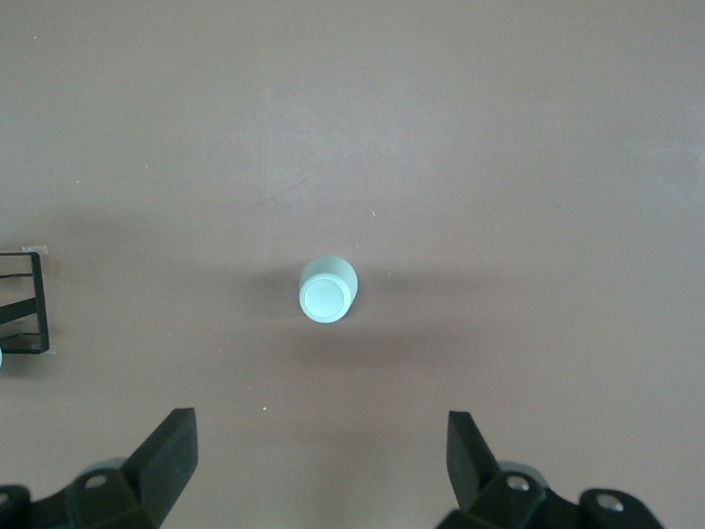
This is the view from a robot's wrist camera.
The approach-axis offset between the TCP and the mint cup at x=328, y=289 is 30.1 cm.
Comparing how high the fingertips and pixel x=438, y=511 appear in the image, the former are higher.
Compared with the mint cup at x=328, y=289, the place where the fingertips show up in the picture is lower.
